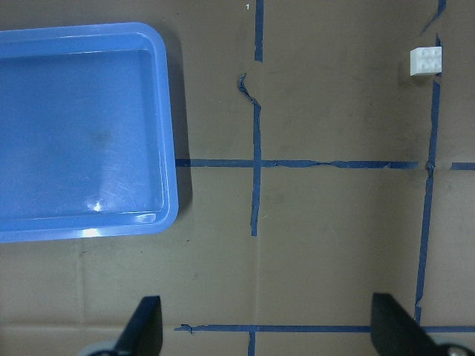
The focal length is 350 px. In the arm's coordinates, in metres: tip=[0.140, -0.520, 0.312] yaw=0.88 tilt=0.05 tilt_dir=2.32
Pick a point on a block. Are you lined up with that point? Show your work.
Block: pixel (426, 58)
Where the gripper would land: (247, 206)
Error right in the image ~ 0.229 m
Error up in the image ~ 0.187 m
Image right, in the arm's axes = (cos(yaw), sin(yaw)) = (cos(0.88), sin(0.88)) = (0.637, 0.771)
Image up, in the arm's axes = (-sin(yaw), cos(yaw)) = (-0.771, 0.637)
Move = error right * image right + error up * image up = 0.229 * (0.637, 0.771) + 0.187 * (-0.771, 0.637) = (0.002, 0.296) m
Goal = tip + move = (0.140, -0.520) + (0.002, 0.296) = (0.142, -0.224) m
Length of the move = sqrt(0.002**2 + 0.296**2) = 0.296 m
Lined up (within 0.02 m)? 0.296 >= 0.02, so no
